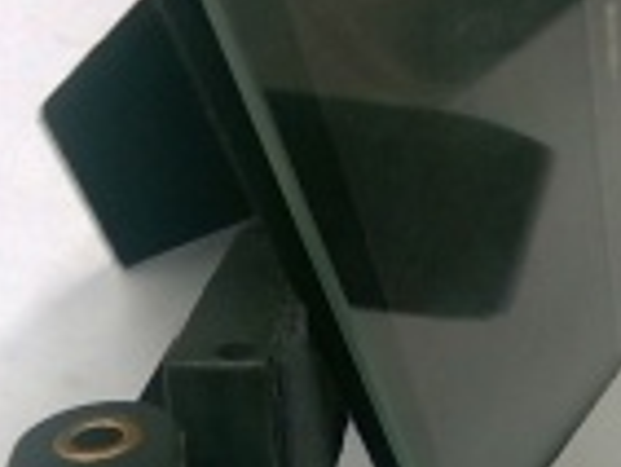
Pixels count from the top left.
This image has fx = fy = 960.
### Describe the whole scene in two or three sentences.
A tilted, dark see-through panel with a greenish edge fills much of the right side, and a dark angular shape shows in it. To its left is a flat dark piece with straight edges, and below that are a dark block with a small hole and a round dark part with a brassy ring. The background is pale and plain, and the image is rather blurry.

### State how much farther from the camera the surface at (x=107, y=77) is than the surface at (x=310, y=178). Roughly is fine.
around 9cm

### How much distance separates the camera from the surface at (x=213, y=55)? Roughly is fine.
around 7cm

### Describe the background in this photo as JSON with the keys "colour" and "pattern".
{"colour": "white to pale grey", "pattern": "plain"}

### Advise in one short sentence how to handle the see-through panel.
Hold it gently by its edges and avoid knocking it, as it looks like glass and could chip or smudge.

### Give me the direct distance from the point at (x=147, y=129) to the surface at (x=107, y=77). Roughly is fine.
around 1cm

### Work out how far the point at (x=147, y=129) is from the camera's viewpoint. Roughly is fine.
around 17cm

